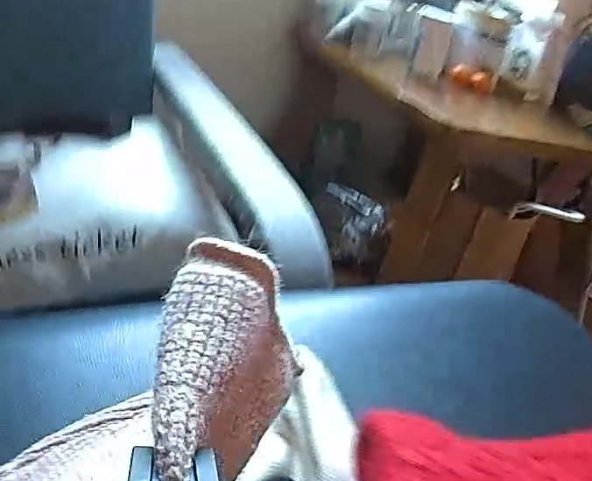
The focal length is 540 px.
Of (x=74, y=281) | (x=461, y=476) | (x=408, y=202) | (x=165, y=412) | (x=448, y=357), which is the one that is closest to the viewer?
(x=165, y=412)

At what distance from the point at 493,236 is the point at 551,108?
454 millimetres

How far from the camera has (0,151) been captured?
618 mm

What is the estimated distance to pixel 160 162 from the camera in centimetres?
67.8

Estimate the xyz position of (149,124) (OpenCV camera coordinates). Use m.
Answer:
(-0.205, -0.171, 0.755)

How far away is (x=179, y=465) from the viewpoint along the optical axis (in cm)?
10.5

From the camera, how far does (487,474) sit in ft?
0.632

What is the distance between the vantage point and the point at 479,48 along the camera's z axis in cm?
104.8

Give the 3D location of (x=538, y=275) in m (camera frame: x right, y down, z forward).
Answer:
(0.594, 0.065, 1.226)

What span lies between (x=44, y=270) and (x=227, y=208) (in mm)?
212

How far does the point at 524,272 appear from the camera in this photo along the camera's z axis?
120.9cm

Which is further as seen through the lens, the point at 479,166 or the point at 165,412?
the point at 479,166

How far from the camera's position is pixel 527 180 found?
106.9 centimetres

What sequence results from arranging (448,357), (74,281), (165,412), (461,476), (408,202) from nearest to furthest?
(165,412), (461,476), (448,357), (74,281), (408,202)

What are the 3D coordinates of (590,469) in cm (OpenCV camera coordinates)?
(20.5, 13.7, 30.0)

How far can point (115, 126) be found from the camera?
730 mm

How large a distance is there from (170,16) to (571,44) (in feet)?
3.457

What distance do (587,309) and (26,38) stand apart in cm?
162.9

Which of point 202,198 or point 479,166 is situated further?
point 479,166

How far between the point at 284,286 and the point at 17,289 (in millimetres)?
290

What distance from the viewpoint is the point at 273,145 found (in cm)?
131.0

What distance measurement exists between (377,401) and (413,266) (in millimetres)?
675

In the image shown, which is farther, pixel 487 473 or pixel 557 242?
pixel 557 242
